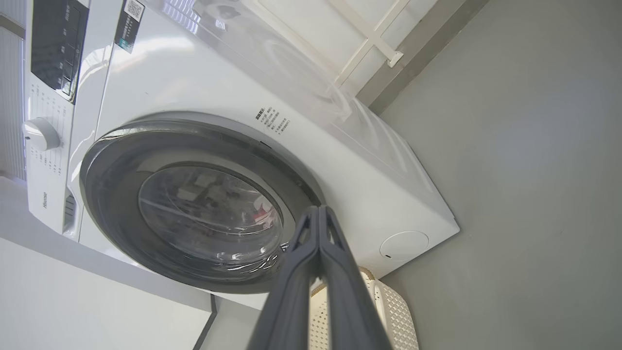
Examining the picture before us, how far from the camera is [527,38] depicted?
59.2 cm

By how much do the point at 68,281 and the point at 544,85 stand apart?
210.6cm

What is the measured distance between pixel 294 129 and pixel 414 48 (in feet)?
2.658

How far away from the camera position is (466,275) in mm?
435

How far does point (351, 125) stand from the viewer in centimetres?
45.4

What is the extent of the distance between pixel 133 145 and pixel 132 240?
0.250m

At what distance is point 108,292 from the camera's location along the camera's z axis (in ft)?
4.194

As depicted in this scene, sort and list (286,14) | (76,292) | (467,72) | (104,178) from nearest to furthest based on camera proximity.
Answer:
(104,178), (467,72), (286,14), (76,292)

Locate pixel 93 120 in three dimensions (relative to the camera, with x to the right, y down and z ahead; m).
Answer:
(-0.334, -0.082, 0.349)

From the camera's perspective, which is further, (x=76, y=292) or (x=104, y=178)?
(x=76, y=292)

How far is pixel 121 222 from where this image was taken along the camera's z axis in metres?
0.440

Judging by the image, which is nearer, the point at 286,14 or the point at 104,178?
the point at 104,178

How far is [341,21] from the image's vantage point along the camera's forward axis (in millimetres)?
901

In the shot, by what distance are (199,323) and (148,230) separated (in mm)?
1340

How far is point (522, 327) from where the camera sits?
32.8 centimetres

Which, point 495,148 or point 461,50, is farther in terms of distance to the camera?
point 461,50

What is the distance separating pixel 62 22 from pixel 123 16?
92mm

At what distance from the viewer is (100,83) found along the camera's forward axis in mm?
317

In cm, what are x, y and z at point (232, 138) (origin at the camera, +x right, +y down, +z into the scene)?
(-10.6, -4.7, 31.7)

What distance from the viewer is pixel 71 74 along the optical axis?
0.314 meters

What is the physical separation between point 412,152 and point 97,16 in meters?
0.696

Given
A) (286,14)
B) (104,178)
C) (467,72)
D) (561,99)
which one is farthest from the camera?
(286,14)

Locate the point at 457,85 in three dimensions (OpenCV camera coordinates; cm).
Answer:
(46.3, -27.8, 73.5)
